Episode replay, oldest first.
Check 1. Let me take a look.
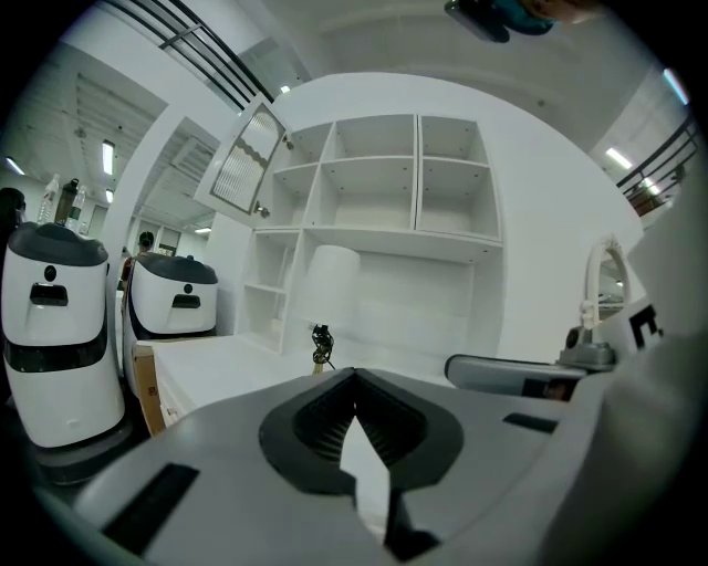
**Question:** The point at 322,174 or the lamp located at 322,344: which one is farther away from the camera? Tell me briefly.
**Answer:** The point at 322,174.

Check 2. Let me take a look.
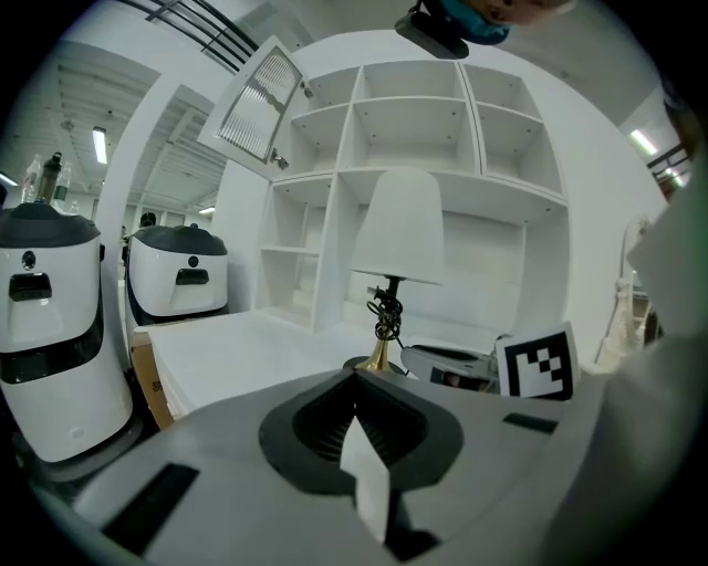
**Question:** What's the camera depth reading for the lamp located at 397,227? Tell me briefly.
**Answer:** I'd estimate 21.5 cm.

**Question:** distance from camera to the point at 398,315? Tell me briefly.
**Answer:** Looks like 28.0 cm.

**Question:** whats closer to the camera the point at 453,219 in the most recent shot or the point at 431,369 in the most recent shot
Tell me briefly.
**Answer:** It's the point at 431,369 in the most recent shot.

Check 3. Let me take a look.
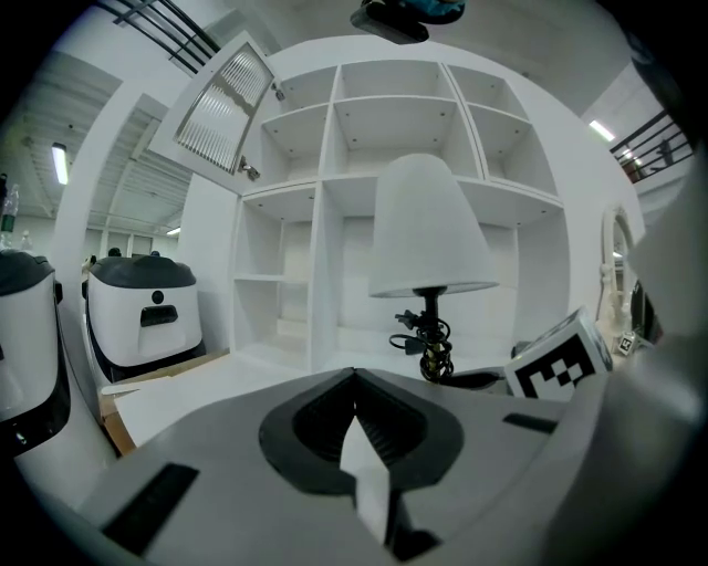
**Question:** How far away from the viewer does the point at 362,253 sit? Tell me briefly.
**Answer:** It's 62.3 cm away.

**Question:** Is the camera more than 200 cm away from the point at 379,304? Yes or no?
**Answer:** No

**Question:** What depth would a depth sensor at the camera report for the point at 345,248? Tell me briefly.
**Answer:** Roughly 63.4 cm.

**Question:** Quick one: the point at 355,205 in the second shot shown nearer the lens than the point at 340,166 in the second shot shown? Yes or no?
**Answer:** No

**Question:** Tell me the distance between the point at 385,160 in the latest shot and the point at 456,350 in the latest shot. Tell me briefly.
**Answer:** 78.0 cm or so.

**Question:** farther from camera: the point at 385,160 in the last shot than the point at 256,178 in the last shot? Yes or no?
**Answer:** Yes

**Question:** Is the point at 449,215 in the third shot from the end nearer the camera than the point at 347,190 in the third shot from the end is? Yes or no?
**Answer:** Yes

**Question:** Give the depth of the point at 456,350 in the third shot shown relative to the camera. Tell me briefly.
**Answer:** Depth: 53.0 cm.

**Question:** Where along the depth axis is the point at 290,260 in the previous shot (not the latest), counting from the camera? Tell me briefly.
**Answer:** Estimated at 72.2 cm.

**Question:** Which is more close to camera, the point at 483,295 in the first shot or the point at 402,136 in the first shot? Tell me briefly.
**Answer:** The nearer one is the point at 483,295 in the first shot.

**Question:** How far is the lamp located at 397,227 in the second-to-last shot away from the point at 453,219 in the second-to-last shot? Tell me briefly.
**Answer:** The distance is about 50.9 cm.

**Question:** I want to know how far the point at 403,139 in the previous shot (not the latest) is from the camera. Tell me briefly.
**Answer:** It's about 56.9 cm away.

